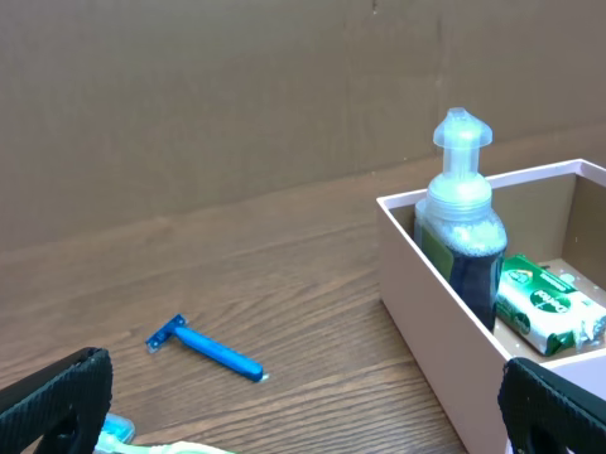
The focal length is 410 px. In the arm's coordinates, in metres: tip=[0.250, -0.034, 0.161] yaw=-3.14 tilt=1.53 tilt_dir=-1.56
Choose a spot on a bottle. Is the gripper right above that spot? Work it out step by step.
Bottle: pixel (461, 235)
Going straight down, the gripper lands: below the picture
Error right in the picture: about 0.096 m
Error up in the picture: about 0.170 m
Picture right, in the arm's axes = (cos(yaw), sin(yaw)) = (cos(-3.14), sin(-3.14)) = (-1.000, -0.002)
Picture up, in the arm's axes = (-sin(yaw), cos(yaw)) = (0.002, -1.000)
Move = error right * picture right + error up * picture up = 0.096 * (-1.000, -0.002) + 0.170 * (0.002, -1.000) = (-0.096, -0.170) m
Target = tip + move = (0.250, -0.034) + (-0.096, -0.170) = (0.154, -0.204) m
Distance to move = sqrt((-0.096)^2 + (-0.170)^2) = 0.195 m
Lined up (within 0.02 m)? 0.195 >= 0.02, so no
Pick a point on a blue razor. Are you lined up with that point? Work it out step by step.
Blue razor: pixel (200, 342)
Going straight down, the gripper lands: below the picture
Error right in the picture: about -0.106 m
Error up in the picture: about 0.183 m
Picture right, in the arm's axes = (cos(yaw), sin(yaw)) = (cos(-3.14), sin(-3.14)) = (-1.000, -0.002)
Picture up, in the arm's axes = (-sin(yaw), cos(yaw)) = (0.002, -1.000)
Move = error right * picture right + error up * picture up = -0.106 * (-1.000, -0.002) + 0.183 * (0.002, -1.000) = (0.106, -0.183) m
Target = tip + move = (0.250, -0.034) + (0.106, -0.183) = (0.356, -0.217) m
Distance to move = sqrt(0.106^2 + (-0.183)^2) = 0.211 m
Lined up (within 0.02 m)? 0.211 >= 0.02, so no
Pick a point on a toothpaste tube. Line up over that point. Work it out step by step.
Toothpaste tube: pixel (559, 320)
Going straight down, the gripper lands: below the picture
Error right in the picture: about 0.167 m
Error up in the picture: about 0.159 m
Picture right, in the arm's axes = (cos(yaw), sin(yaw)) = (cos(-3.14), sin(-3.14)) = (-1.000, -0.002)
Picture up, in the arm's axes = (-sin(yaw), cos(yaw)) = (0.002, -1.000)
Move = error right * picture right + error up * picture up = 0.167 * (-1.000, -0.002) + 0.159 * (0.002, -1.000) = (-0.167, -0.159) m
Target = tip + move = (0.250, -0.034) + (-0.167, -0.159) = (0.083, -0.193) m
Distance to move = sqrt((-0.167)^2 + (-0.159)^2) = 0.231 m
Already lined up (within 0.02 m)? 0.231 >= 0.02, so no
